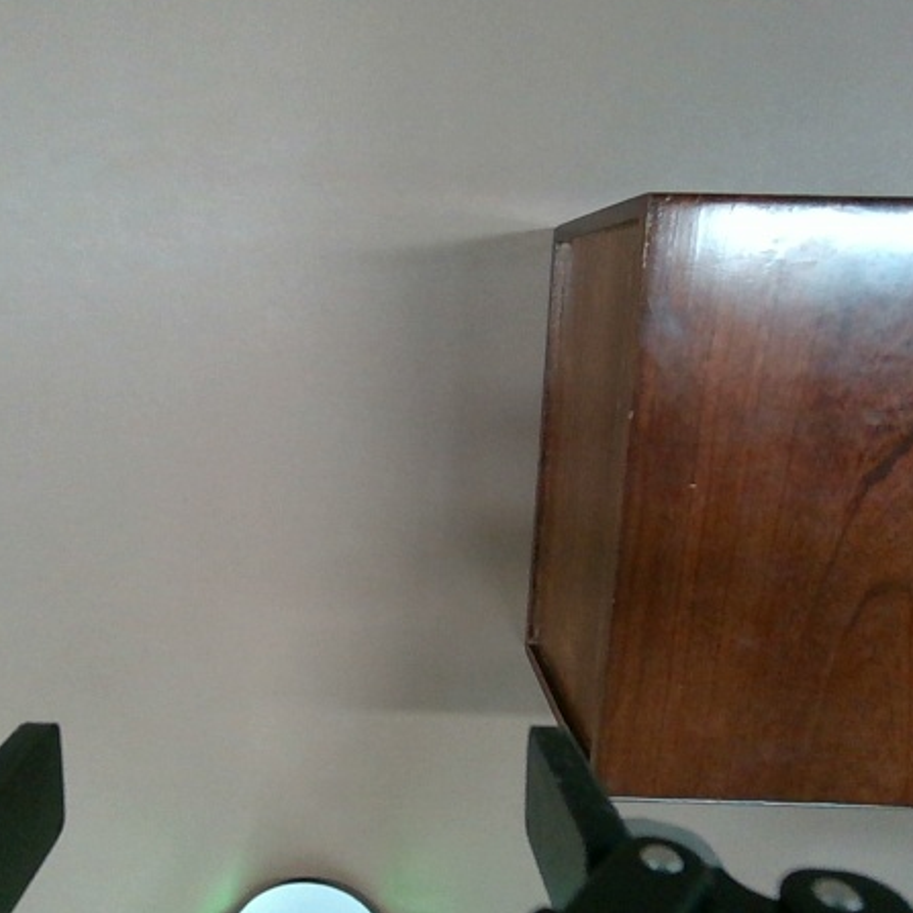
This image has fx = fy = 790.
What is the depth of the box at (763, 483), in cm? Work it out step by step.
Real size ≈ 33.7 cm
Edge pixels: (757, 797), (769, 198)
Size in pixels = √((769 − 757)² + (797 − 198)²) = 599 px
Distance from the camera = focal length × real size ÷ size in pixels = 790 × 33.7 ÷ 599 = 44.4 cm
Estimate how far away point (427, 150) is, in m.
0.59
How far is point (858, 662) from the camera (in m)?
0.44
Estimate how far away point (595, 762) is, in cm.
46.2
